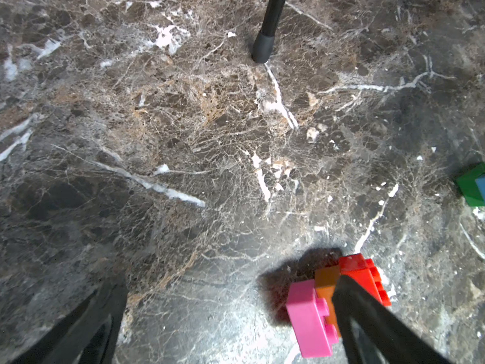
Given the gripper's current pointing direction, how far ahead of the fingertips is the green brick? Round it.

The green brick: 15 cm.

On which side, left or right, of the fingers is the green brick?

Pretty sure it's right.

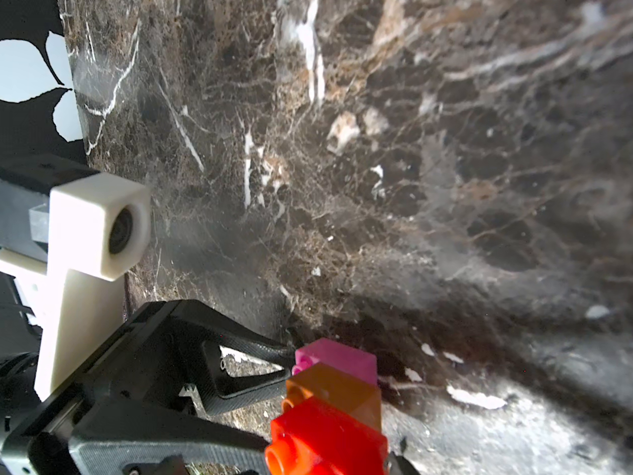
Given the gripper's current pointing direction, how far ahead of the fingertips is the pink brick? Round it.

The pink brick: 5 cm.

On which side, left or right, of the fingers is the pink brick?

Pretty sure it's right.

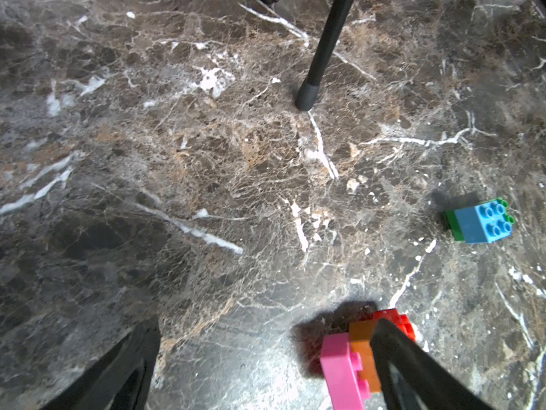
On which side, left or right, of the fingers is the pink brick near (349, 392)?

Pretty sure it's right.

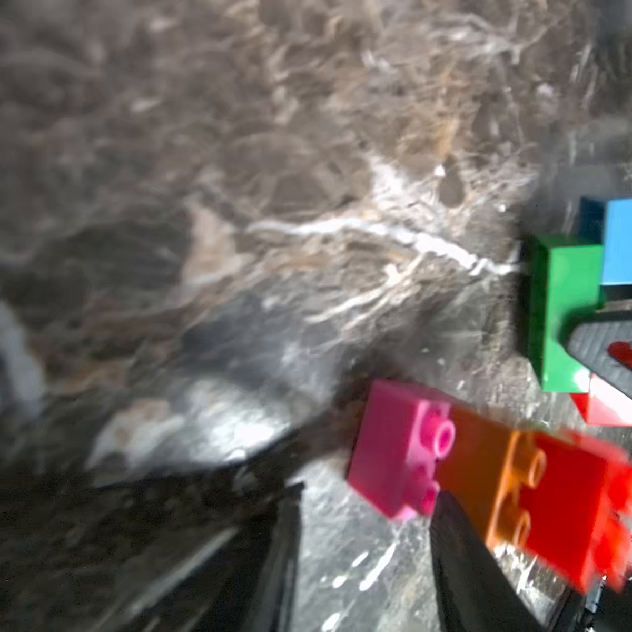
On which side, left or right, of the fingers is the green brick?

Pretty sure it's right.

